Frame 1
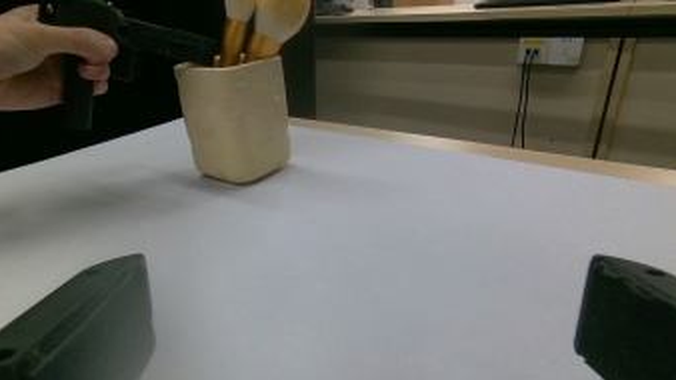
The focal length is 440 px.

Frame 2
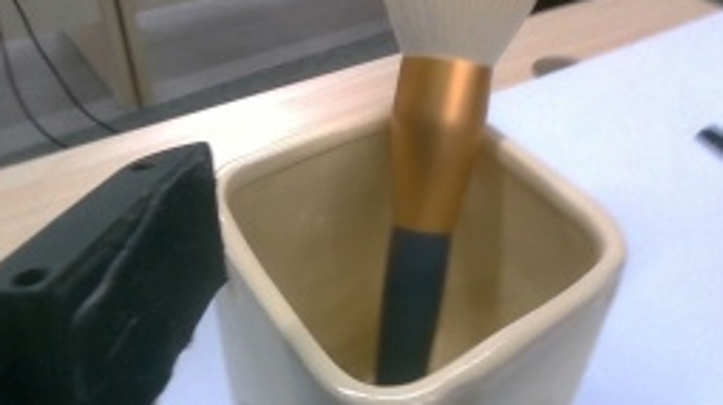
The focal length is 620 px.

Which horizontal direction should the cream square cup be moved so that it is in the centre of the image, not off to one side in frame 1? right
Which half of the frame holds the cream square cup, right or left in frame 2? right
